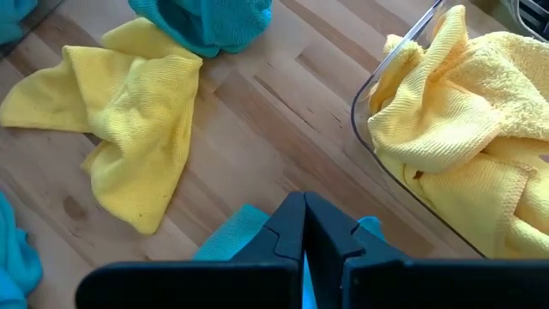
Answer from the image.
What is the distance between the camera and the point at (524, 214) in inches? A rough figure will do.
7 inches
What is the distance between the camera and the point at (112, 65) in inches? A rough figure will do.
12 inches
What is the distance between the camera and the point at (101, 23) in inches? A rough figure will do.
13 inches
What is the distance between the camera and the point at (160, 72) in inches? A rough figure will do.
10 inches
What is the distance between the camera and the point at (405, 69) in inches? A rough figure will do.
9 inches
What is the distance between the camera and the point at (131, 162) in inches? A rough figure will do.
10 inches
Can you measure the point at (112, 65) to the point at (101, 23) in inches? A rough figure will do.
3 inches
